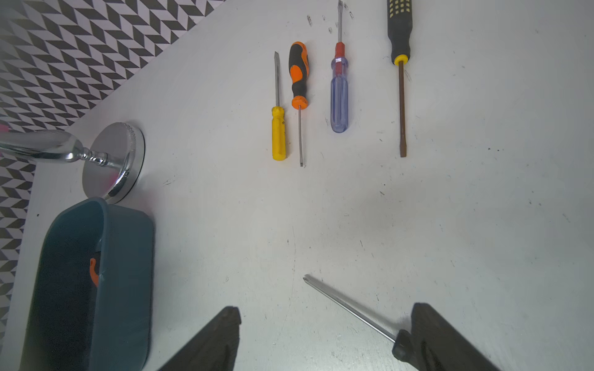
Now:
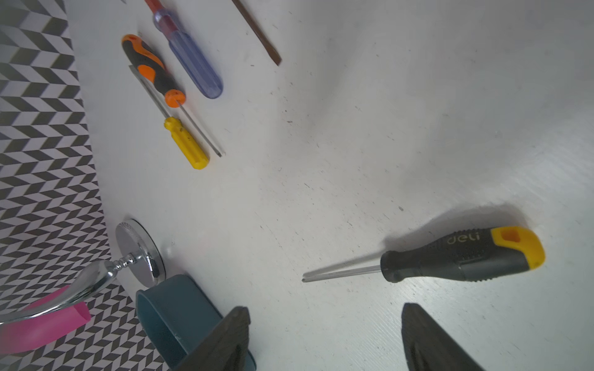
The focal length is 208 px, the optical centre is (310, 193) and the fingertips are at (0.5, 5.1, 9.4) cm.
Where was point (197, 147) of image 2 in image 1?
[284, 143]
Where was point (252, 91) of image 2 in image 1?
[367, 152]
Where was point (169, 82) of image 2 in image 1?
[303, 90]
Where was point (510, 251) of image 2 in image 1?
out of view
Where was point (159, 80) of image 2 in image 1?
[299, 84]
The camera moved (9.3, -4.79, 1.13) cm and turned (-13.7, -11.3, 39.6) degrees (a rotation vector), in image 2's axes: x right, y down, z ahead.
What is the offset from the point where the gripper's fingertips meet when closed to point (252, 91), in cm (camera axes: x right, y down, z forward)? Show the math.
In image 1: (367, 152)
Lens distortion: small
Without the rotation = (367, 152) rotated by (13.7, 11.3, -39.6) degrees = (354, 48)
Parallax in x = 354 − 252 = 102 px
Pixels from centre = 354 − 310 = 44 px
Depth = (focal length × move right − pixels from centre × move ahead) ÷ parallax = (208 × 9.3 − 44 × 1.13) ÷ 102 = (1934.4 − 49.72) ÷ 102 = 1884.68 ÷ 102 = 18.5 cm
Right of the camera ≈ -5.2 cm
Down from the camera ≈ -8.5 cm
Offset = (right, down, depth) − fingertips = (-5.2, -8.5, 18.5) − (0.5, 5.1, 9.4) = (-5.7, -13.6, 9.1) cm
Between the fingers? no
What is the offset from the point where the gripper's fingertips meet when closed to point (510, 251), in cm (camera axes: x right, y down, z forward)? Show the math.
In image 1: out of view, so can't triangulate
Depth ≈ 10.7 cm
Right of the camera ≈ 10.3 cm
Down from the camera ≈ 2.8 cm
Offset = (right, down, depth) − fingertips = (10.3, 2.8, 10.7) − (0.5, 5.1, 9.4) = (9.8, -2.3, 1.3) cm
Between the fingers? no
